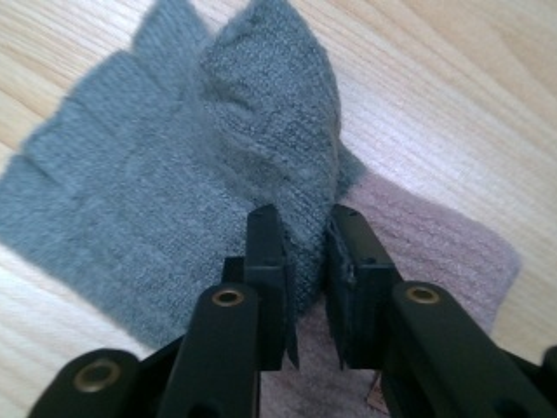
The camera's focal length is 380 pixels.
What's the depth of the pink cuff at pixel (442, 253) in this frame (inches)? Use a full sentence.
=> Looking through the camera, the pink cuff at pixel (442, 253) is about 4.9 in away.
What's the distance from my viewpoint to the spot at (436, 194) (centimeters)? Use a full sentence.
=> In this image, the depth of the spot at (436, 194) is roughly 12.7 cm.
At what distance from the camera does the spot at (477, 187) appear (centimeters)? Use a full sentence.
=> Seen from the camera, the spot at (477, 187) lies at a depth of 12.8 cm.
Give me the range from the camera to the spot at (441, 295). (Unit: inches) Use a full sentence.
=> The range from the camera to the spot at (441, 295) is 2.7 in.
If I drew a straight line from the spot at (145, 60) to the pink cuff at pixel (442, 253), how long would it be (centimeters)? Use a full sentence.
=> Going straight from the spot at (145, 60) to the pink cuff at pixel (442, 253) covers 10.8 cm.
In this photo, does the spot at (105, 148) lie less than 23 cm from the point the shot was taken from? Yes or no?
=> Yes
